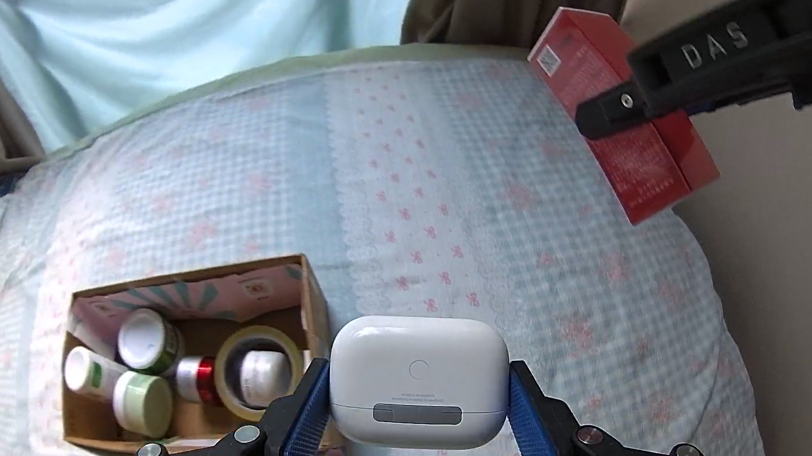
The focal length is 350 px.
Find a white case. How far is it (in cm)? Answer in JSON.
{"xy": [412, 372], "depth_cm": 10.5}
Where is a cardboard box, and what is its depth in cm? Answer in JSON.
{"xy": [281, 290], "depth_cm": 33.0}
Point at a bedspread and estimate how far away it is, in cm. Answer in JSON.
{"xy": [434, 184], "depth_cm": 44.6}
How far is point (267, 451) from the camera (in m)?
0.07
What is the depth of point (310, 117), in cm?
49.8
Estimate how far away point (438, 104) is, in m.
0.52
